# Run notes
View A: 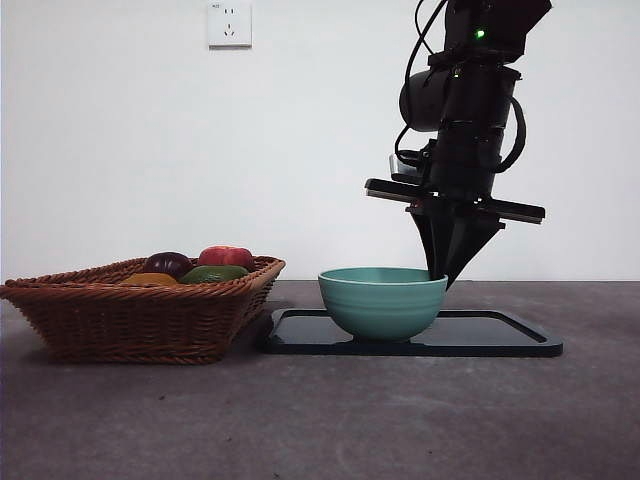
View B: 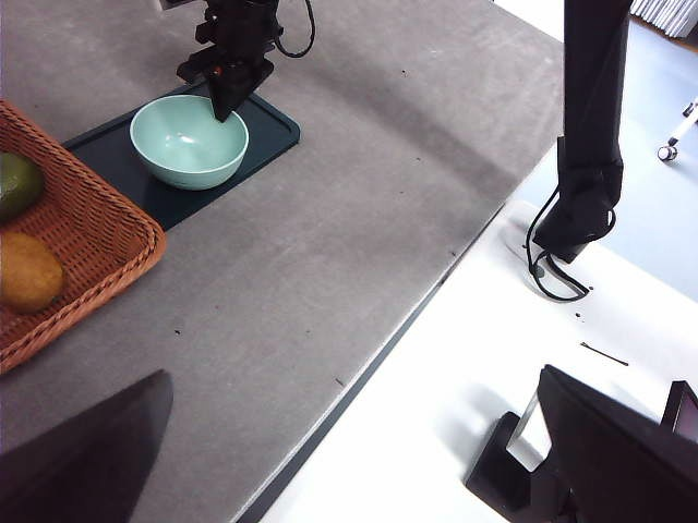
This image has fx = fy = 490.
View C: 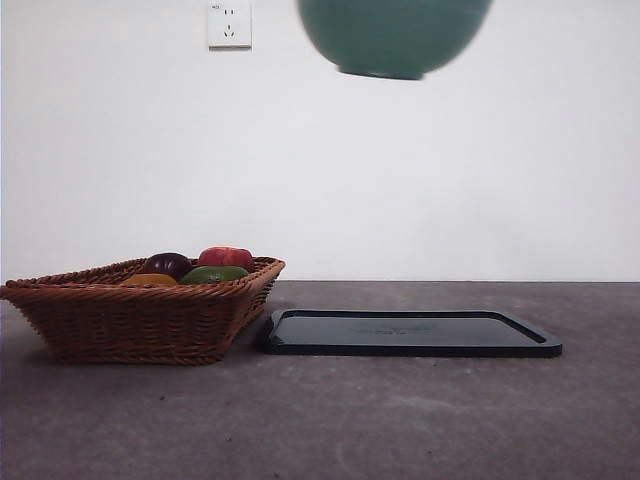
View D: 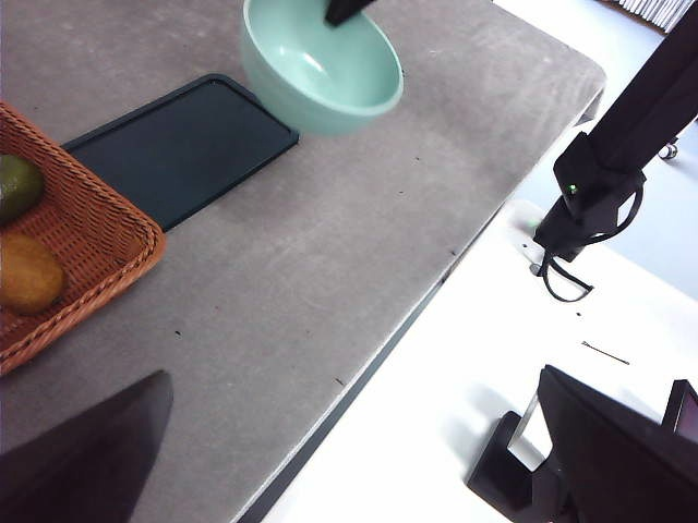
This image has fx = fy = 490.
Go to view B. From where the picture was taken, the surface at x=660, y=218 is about 186.4 cm away.
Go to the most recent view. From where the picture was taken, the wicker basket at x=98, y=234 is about 47.8 cm away.
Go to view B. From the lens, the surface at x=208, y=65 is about 55.0 cm away.
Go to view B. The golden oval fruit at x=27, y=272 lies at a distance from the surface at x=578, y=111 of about 52.5 cm.
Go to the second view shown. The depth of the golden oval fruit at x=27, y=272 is 40.3 cm.
